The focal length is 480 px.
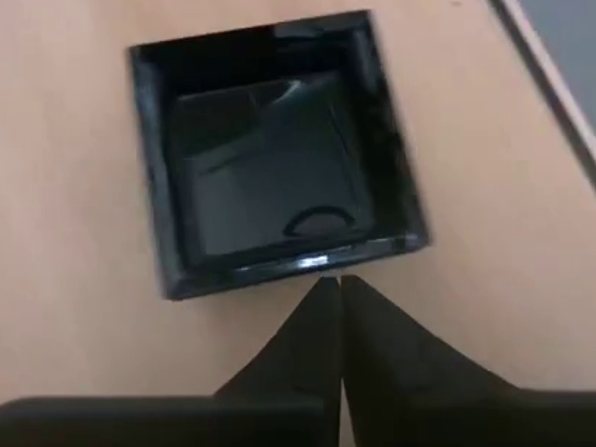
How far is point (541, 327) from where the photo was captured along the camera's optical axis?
0.131 m

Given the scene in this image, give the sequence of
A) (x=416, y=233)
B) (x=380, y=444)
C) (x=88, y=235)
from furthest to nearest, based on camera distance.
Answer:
1. (x=88, y=235)
2. (x=416, y=233)
3. (x=380, y=444)

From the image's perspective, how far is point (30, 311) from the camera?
127 mm

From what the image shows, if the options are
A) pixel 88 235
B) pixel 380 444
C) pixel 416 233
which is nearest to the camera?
pixel 380 444

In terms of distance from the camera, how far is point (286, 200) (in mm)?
119

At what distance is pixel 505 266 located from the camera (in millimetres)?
135

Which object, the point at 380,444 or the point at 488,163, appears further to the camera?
the point at 488,163

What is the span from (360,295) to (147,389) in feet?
0.220

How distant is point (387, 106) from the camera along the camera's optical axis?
0.382ft

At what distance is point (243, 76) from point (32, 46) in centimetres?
7.1

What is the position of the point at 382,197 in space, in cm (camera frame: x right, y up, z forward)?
(2.1, 0.7, 11.7)

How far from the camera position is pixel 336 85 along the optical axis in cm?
12.5

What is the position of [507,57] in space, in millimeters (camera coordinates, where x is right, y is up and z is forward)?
(67, 53, 149)

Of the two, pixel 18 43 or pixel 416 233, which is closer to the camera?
pixel 416 233

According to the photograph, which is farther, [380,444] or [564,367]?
[564,367]

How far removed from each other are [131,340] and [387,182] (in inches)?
3.11

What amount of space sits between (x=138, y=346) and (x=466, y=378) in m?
0.092

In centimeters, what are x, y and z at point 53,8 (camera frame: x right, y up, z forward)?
(-7.6, 6.7, 14.5)

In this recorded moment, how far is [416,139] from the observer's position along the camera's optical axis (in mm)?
141

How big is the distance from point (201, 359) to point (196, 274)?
0.096ft

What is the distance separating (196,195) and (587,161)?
0.385ft

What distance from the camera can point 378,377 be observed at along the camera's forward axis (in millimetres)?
72

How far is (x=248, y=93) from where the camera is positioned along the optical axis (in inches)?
4.89
